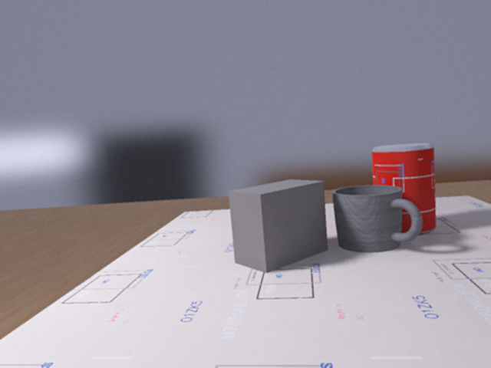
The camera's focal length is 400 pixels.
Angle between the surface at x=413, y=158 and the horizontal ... 90 degrees
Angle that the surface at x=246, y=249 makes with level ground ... 90 degrees
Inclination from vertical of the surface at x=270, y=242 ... 0 degrees
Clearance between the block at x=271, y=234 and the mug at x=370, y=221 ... 1.4 cm
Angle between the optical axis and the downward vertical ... 83 degrees
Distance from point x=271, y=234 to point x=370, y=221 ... 11.2 cm
